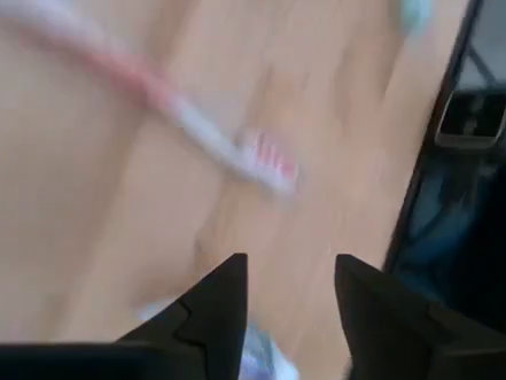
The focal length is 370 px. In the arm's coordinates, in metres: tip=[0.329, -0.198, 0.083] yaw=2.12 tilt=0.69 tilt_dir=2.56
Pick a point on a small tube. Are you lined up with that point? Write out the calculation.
Small tube: at (259, 361)
Going straight down, the gripper lands at: (175, 239)
Error right in the picture ≈ 0.038 m
Error up in the picture ≈ -0.065 m
Picture right, in the arm's axes = (cos(yaw), sin(yaw)) = (cos(2.12), sin(2.12)) = (-0.522, 0.853)
Picture up, in the arm's axes = (-sin(yaw), cos(yaw)) = (-0.853, -0.522)
Move = error right × picture right + error up × picture up = 0.038 × (-0.522, 0.853) + (-0.065) × (-0.853, -0.522) = (0.036, 0.066) m
Goal = tip + move = (0.329, -0.198) + (0.036, 0.066) = (0.365, -0.132) m
Length of the move = √(0.036² + 0.066²) = 0.075 m
Lined up (within 0.02 m)? 0.075 ≥ 0.02, so no
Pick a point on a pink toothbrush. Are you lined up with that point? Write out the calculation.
Pink toothbrush: at (177, 108)
Going straight down, the gripper lands at: (175, 239)
Error right in the picture ≈ 0.001 m
Error up in the picture ≈ 0.061 m
Picture right, in the arm's axes = (cos(yaw), sin(yaw)) = (cos(2.12), sin(2.12)) = (-0.522, 0.853)
Picture up, in the arm's axes = (-sin(yaw), cos(yaw)) = (-0.853, -0.522)
Move = error right × picture right + error up × picture up = 0.001 × (-0.522, 0.853) + 0.061 × (-0.853, -0.522) = (-0.053, -0.031) m
Goal = tip + move = (0.329, -0.198) + (-0.053, -0.031) = (0.276, -0.229) m
Length of the move = √((-0.053)² + (-0.031)²) = 0.061 m
Lined up (within 0.02 m)? 0.061 ≥ 0.02, so no
